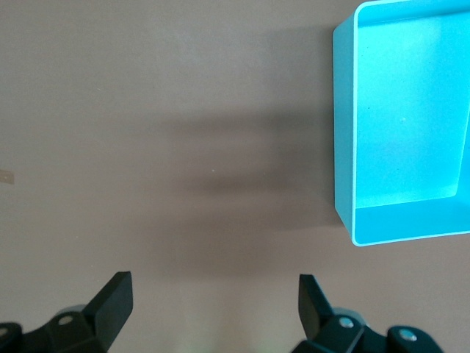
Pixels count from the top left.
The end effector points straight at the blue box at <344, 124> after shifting 17 cm right and 11 cm up.
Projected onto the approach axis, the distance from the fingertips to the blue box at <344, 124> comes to 26 cm.
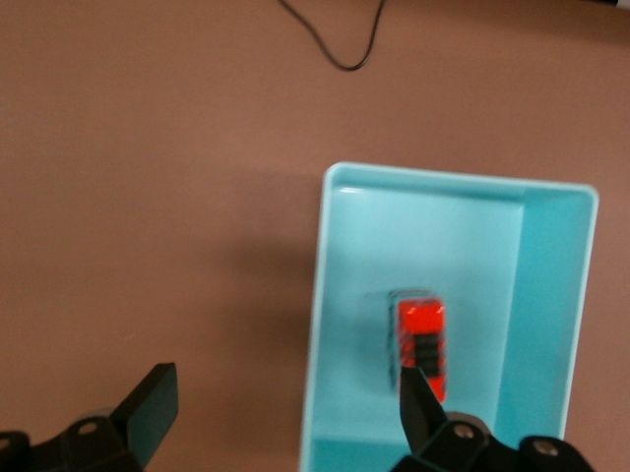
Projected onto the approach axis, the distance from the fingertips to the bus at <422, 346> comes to 21 cm.
